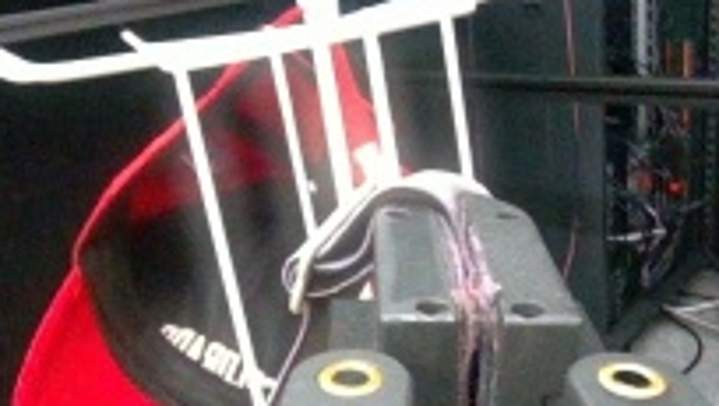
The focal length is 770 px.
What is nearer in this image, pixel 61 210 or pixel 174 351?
pixel 174 351

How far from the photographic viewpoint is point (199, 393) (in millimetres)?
416

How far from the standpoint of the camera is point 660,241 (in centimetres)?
191.4

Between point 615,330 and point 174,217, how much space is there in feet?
5.22

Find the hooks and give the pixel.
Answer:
[206,188]

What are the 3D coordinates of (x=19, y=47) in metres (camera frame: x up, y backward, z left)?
(0.242, -1.206, 0.531)

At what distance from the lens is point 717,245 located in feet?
6.67

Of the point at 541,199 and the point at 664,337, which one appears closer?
the point at 541,199

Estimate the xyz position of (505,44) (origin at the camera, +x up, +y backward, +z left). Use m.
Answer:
(0.342, -1.661, -0.318)

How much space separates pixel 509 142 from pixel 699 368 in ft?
2.29

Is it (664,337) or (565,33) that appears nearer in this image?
(565,33)

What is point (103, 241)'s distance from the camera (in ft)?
1.26

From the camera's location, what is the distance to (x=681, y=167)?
200.7 cm

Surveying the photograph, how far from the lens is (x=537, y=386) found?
0.260ft

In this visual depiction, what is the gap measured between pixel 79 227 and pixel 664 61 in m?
1.51

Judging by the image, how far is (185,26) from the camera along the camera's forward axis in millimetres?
1435

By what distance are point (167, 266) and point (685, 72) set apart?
1.88 metres

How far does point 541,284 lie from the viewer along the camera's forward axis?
0.280 feet
